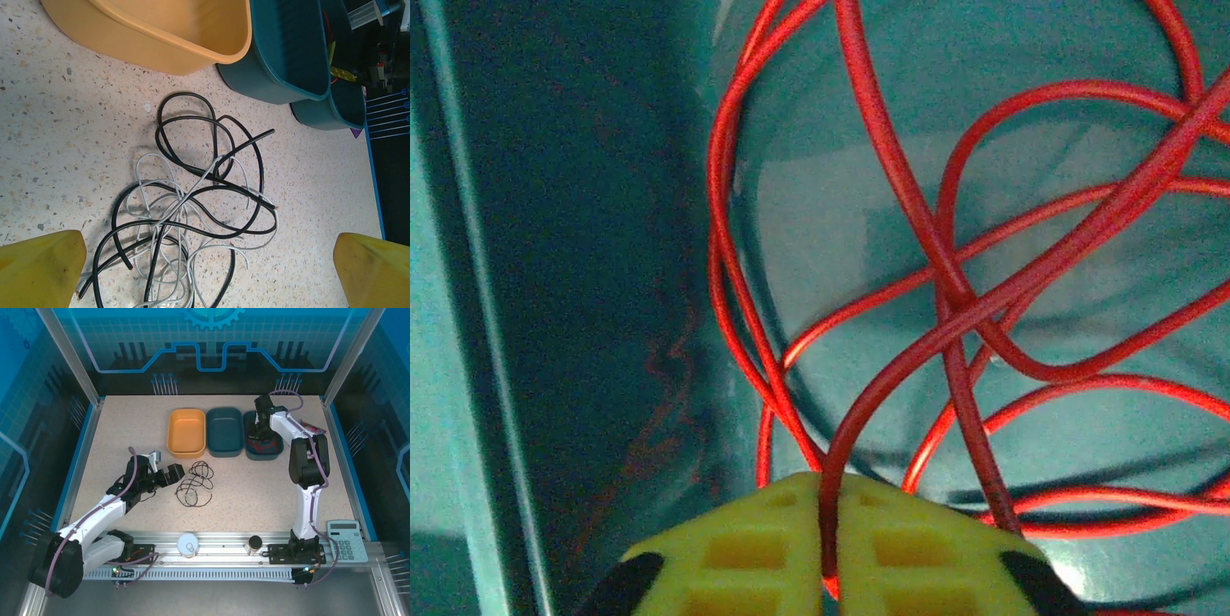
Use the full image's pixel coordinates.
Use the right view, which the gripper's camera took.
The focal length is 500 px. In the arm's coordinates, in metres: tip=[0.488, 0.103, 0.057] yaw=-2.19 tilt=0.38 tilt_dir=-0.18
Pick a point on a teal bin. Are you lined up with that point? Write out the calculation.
Teal bin: at (604, 257)
Where the gripper would land: (853, 430)
Gap right in the image ≈ -0.042 m
Gap up in the image ≈ 0.045 m
Image right, in the arm's axes = (cos(yaw), sin(yaw)) = (cos(-2.19), sin(-2.19)) = (-0.580, -0.814)
Image up, in the arm's axes = (-sin(yaw), cos(yaw)) = (0.814, -0.580)
Move = gap right × image right + gap up × image up = -0.042 × (-0.580, -0.814) + 0.045 × (0.814, -0.580) = (0.061, 0.008) m
Target = tip + move = (0.488, 0.103) + (0.061, 0.008) = (0.549, 0.111) m
Distance to move = √(0.061² + 0.008²) = 0.062 m
Lined up (within 0.02 m)? 0.062 ≥ 0.02, so no
